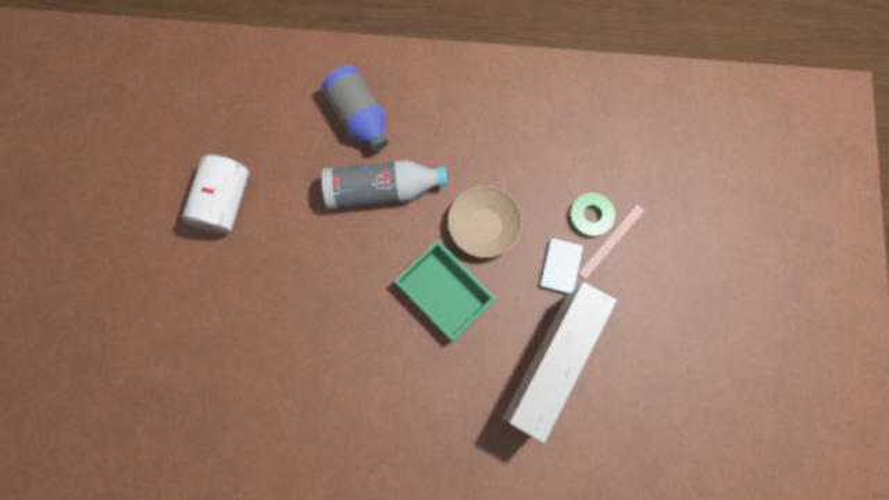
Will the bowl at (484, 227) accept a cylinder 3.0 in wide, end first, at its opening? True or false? True
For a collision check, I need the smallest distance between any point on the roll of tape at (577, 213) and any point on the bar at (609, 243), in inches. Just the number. 0.4
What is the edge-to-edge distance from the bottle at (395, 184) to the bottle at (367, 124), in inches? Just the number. 1.0
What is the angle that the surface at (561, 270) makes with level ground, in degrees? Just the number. 0
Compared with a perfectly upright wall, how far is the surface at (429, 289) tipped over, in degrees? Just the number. 90
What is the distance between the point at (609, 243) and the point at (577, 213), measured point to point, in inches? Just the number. 2.8
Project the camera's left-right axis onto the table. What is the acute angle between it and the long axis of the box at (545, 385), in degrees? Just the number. 60
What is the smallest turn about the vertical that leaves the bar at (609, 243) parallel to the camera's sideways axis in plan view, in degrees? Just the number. 48
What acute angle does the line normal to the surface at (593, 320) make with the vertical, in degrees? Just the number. 0
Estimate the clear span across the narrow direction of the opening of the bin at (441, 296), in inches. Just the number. 3.3
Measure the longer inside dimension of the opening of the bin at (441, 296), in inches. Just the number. 4.7
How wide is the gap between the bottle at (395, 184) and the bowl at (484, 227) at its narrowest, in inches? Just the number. 1.1
